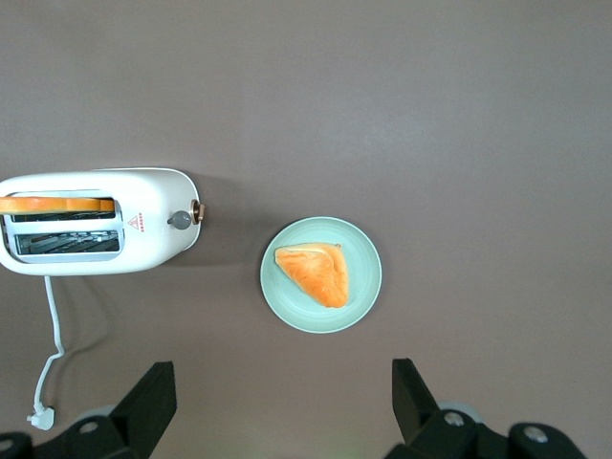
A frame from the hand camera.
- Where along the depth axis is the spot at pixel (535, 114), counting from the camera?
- 59.5 cm
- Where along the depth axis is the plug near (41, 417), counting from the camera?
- 64.6 cm
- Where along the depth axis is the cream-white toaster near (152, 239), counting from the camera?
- 45.5 cm
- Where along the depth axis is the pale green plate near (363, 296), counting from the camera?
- 63.0 cm
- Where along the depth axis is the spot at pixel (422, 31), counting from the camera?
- 57.2 cm
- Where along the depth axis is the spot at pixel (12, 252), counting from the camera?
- 46.1 cm
